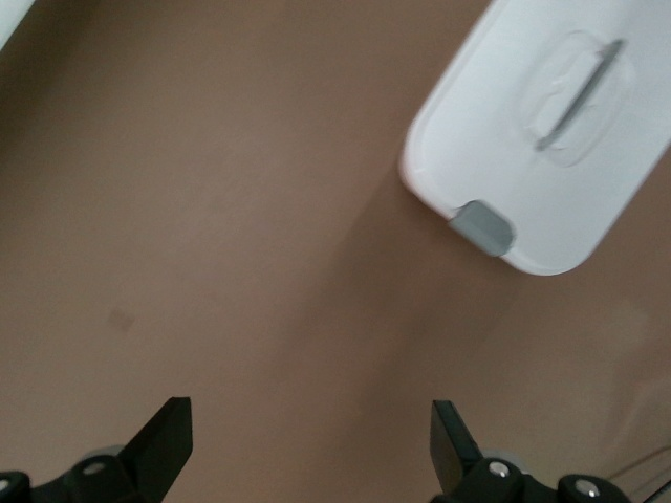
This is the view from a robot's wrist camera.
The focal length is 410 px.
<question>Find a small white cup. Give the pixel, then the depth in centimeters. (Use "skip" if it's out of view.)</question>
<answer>skip</answer>
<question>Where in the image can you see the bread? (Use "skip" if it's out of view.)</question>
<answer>skip</answer>
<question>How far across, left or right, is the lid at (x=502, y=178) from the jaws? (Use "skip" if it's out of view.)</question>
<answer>17.6 centimeters right</answer>
